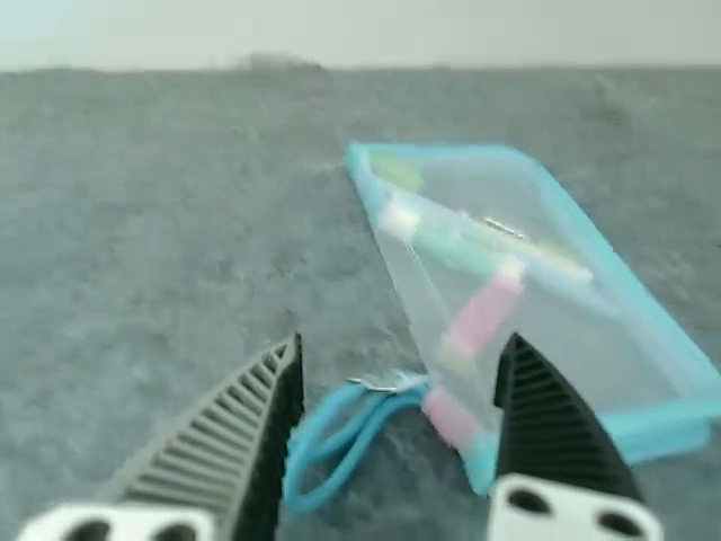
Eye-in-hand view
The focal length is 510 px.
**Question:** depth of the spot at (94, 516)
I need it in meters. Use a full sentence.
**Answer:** The distance between the lens and the spot at (94, 516) is 0.072 m.

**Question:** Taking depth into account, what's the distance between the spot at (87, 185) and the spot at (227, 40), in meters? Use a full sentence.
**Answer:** As the crow flies, the spot at (87, 185) to the spot at (227, 40) is 0.165 m.

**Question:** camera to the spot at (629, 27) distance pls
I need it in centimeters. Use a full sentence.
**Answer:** The spot at (629, 27) sits 42.4 cm from the camera.

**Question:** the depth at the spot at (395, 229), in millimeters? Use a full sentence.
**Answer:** The spot at (395, 229) has a depth from the camera of 259 mm.

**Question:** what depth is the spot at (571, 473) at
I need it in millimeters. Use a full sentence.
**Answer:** The spot at (571, 473) lies at roughly 86 mm from the camera.

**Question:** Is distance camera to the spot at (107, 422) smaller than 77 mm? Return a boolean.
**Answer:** False

